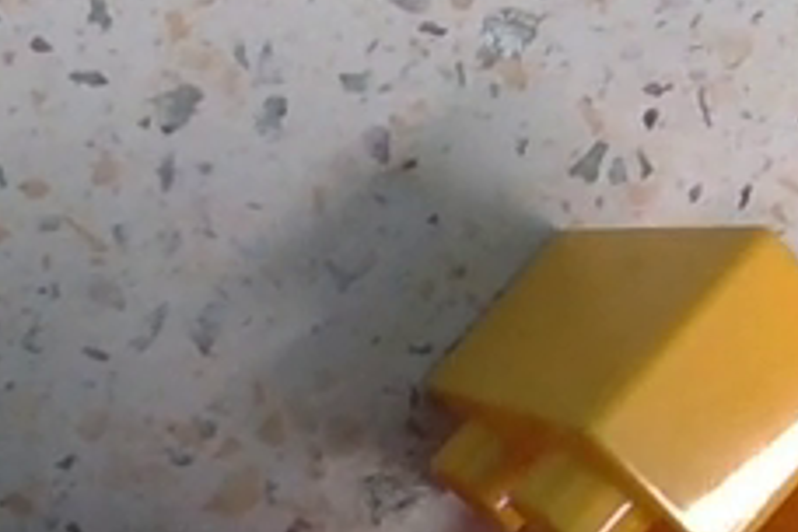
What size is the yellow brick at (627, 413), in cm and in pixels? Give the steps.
Actual size ≈ 2.6 cm
Edge pixels: (530, 522), (780, 243)
Apparent size = √((780 - 530)² + (522 - 243)²) = 375 px
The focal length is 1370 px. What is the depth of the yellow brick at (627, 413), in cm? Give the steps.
Distance from the camera = focal length · actual size / apparent size = 1370 · 2.6 / 375 = 9.5 cm
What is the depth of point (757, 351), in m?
0.093
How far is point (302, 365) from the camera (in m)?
0.119
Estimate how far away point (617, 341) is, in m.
0.097
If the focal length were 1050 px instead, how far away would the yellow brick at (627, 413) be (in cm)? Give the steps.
Distance from the camera = focal length · actual size / apparent size = 1050 · 2.6 / 375 = 7.3 cm
